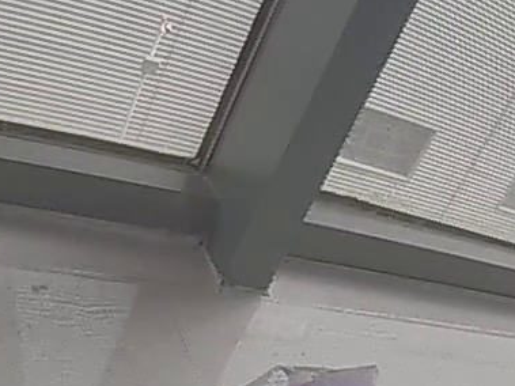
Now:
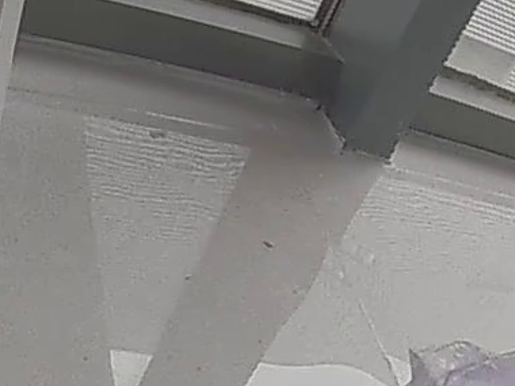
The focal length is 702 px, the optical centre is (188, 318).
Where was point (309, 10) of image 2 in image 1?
[191, 148]
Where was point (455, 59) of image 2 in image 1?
[334, 181]
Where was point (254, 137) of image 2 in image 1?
[135, 281]
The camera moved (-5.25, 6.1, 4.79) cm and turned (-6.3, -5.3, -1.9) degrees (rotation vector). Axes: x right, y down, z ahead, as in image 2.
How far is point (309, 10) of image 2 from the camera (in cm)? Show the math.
In image 1: (191, 148)
Lens distortion: too large to triangulate
Estimated depth ≈ 79.6 cm
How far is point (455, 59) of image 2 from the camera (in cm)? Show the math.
In image 1: (334, 181)
Lens distortion: too large to triangulate
Estimated depth ≈ 88.0 cm
